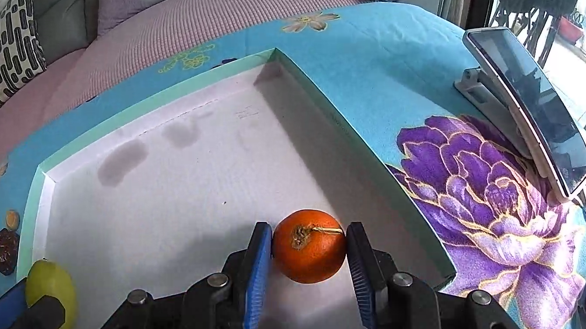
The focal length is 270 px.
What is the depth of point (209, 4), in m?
0.432
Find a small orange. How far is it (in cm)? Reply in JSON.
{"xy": [308, 240], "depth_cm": 11.2}
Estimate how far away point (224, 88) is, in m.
0.237
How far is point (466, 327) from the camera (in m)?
0.060
